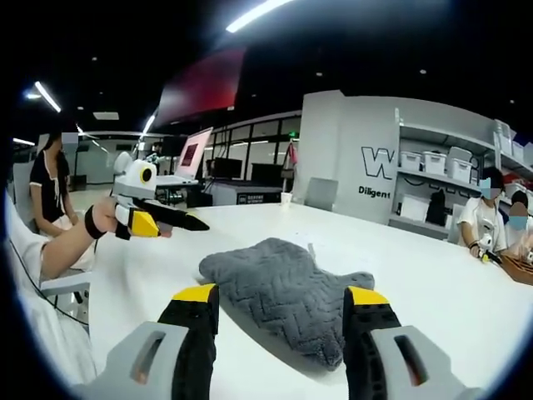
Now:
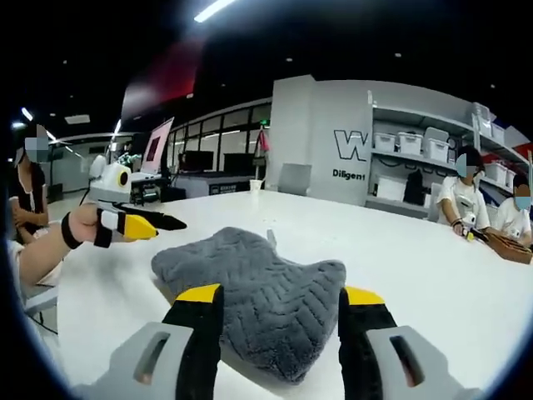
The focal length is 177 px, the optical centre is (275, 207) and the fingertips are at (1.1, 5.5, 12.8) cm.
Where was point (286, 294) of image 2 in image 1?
[328, 297]
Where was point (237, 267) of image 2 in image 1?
[287, 274]
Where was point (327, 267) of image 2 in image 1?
[359, 277]
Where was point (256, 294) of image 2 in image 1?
[305, 296]
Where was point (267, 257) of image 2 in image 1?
[309, 267]
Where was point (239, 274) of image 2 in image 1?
[289, 279]
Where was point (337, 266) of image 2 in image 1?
[367, 276]
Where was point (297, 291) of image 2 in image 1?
[336, 295]
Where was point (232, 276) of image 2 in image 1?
[284, 280]
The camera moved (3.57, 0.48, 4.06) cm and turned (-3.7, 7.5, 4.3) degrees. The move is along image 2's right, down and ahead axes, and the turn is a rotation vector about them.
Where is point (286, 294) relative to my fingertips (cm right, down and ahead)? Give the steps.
Match in image 1: (328, 297)
Lens distortion: too large to triangulate
Estimated depth ≈ 16.2 cm
Right of the camera ≈ 1.1 cm
Down from the camera ≈ 8.7 cm
From the fingertips = (right, down, depth) - fingertips = (1.1, 8.7, 16.2) - (1.1, 5.5, 12.8) = (0.0, 3.2, 3.4) cm
Would closing now pinch that exact spot? no
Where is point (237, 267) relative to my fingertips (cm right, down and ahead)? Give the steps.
Match in image 1: (287, 274)
Lens distortion: too large to triangulate
Estimated depth ≈ 19.1 cm
Right of the camera ≈ -4.4 cm
Down from the camera ≈ 6.9 cm
From the fingertips = (right, down, depth) - fingertips = (-4.4, 6.9, 19.1) - (1.1, 5.5, 12.8) = (-5.5, 1.4, 6.3) cm
Would closing now pinch that exact spot? no
